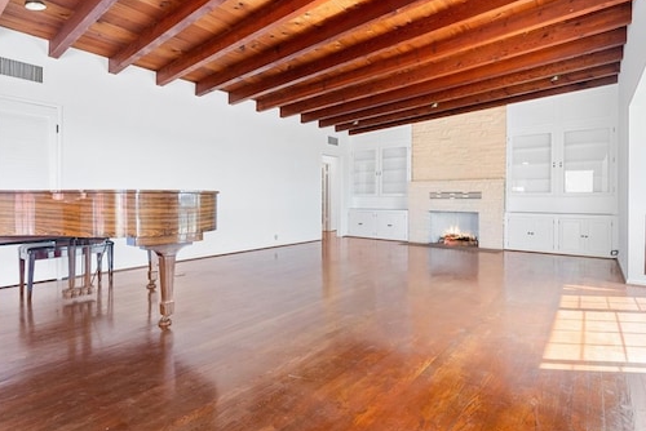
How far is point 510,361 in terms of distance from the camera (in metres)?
2.39

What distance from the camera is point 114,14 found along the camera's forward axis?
388 cm

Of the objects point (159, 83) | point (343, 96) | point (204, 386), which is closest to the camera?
point (204, 386)

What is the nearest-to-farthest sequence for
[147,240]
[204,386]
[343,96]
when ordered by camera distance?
[204,386] → [147,240] → [343,96]

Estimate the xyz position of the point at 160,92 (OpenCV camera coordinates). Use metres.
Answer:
(-2.44, -1.87, 5.72)

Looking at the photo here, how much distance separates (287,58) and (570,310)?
410 centimetres

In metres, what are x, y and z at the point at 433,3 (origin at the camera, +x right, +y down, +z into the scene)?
(1.12, -2.15, 3.68)

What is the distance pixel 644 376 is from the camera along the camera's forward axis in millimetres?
2217

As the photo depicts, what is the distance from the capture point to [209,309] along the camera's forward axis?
3.58 m

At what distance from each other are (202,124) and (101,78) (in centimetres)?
160

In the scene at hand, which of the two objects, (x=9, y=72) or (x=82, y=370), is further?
(x=9, y=72)

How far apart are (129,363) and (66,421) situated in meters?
0.60

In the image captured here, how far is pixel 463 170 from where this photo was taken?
7644mm

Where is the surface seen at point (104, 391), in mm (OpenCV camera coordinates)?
(-1181, 949, 2151)

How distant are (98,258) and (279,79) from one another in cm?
346

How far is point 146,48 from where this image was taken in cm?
423

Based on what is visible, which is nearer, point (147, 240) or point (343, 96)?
point (147, 240)

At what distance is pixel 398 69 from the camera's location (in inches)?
201

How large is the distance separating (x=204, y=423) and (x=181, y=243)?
1432mm

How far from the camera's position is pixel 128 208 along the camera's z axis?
2674 millimetres

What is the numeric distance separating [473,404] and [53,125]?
5300 millimetres

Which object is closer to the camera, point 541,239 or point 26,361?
point 26,361

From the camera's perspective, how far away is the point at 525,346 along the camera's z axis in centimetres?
263
